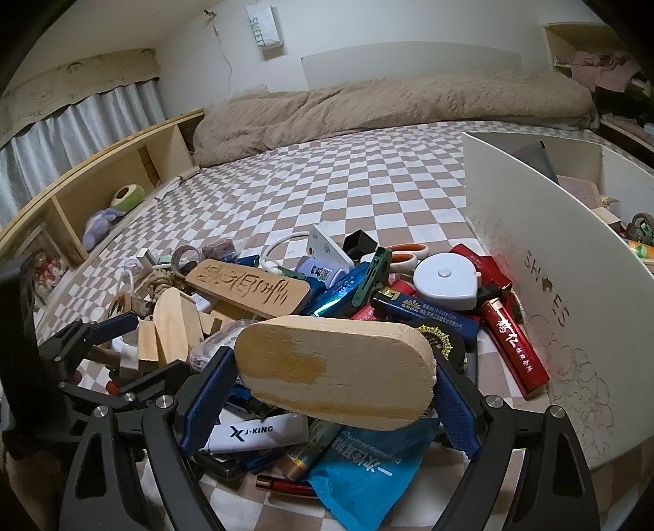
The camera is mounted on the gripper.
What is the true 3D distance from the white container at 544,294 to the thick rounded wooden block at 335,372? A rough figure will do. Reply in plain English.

distance from the white container at 544,294 to the thick rounded wooden block at 335,372 is roughly 147 millimetres

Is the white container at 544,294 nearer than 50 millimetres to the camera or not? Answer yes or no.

No.

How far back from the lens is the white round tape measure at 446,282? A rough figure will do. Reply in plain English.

From where the picture was taken, the white round tape measure at 446,282 is about 175 millimetres away.

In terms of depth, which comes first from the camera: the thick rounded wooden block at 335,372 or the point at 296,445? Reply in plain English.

Comparing the thick rounded wooden block at 335,372 with the point at 296,445, the nearer to the camera is the thick rounded wooden block at 335,372.

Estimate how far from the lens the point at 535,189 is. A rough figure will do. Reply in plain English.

The estimated depth of the point at 535,189 from the camera is 112 millimetres.

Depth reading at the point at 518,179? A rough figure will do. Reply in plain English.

Along the camera's viewing axis, the point at 518,179 is 132 millimetres out.

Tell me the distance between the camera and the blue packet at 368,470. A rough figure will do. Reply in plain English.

The camera sees the blue packet at 368,470 at a depth of 91 millimetres.

